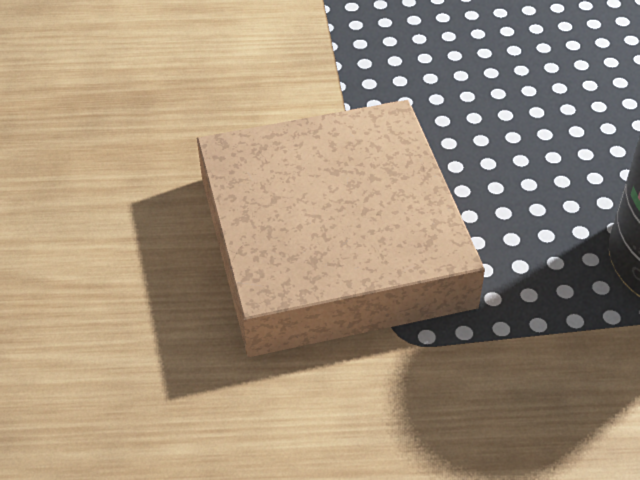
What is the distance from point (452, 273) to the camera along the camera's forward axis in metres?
0.49

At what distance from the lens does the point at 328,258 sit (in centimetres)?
49.3

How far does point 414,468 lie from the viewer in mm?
459

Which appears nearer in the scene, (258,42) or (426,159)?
(426,159)

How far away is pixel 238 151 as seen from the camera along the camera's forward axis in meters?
0.54

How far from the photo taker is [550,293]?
1.698ft

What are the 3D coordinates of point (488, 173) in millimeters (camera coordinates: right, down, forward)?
(88, -35, 568)

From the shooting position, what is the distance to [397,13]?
654 mm

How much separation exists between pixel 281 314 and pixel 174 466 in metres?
0.08

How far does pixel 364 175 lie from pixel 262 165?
50 mm

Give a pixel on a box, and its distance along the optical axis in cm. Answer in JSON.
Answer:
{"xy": [336, 227], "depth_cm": 50.5}

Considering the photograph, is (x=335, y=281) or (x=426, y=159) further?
(x=426, y=159)

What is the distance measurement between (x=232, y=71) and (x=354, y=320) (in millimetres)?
196

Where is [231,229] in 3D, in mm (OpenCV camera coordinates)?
(-41, -5, 505)

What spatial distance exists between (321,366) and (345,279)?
0.04m

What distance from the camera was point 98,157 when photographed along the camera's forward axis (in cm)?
57.9

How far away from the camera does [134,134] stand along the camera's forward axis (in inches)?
23.23

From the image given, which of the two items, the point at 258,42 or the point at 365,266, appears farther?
the point at 258,42
